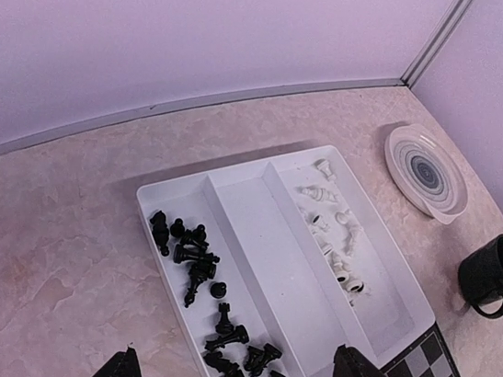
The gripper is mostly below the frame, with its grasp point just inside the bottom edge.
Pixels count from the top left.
Input: From the fingertips, how far forward (along the gripper axis) is the white three-compartment tray at (287,297)?
Output: about 19.2 cm
Input: Sideways, where's the black mug at (491,274) compared to the fingertips?
Output: right by 35.4 cm
Input: How far laterally do the gripper fingers have to travel to be aligned with the white three-compartment tray at (287,297)?
Output: right by 5.8 cm
Input: How far to go forward till I'm level with the black mug at (491,274)?
Output: about 19.9 cm
